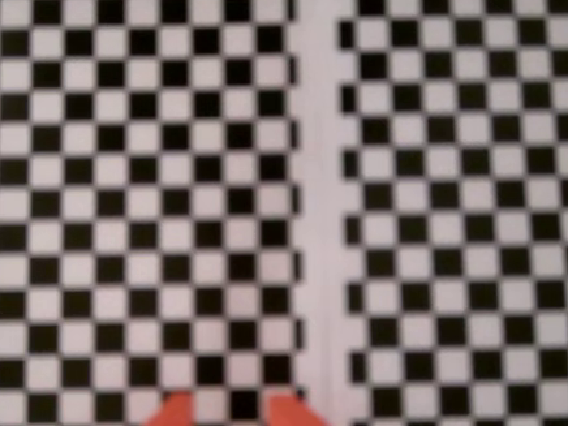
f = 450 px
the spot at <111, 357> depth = 3.4 inches.
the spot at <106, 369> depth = 3.4 inches.
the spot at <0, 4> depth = 3.2 inches.
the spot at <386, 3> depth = 3.5 inches.
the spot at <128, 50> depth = 3.3 inches.
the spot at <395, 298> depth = 3.5 inches.
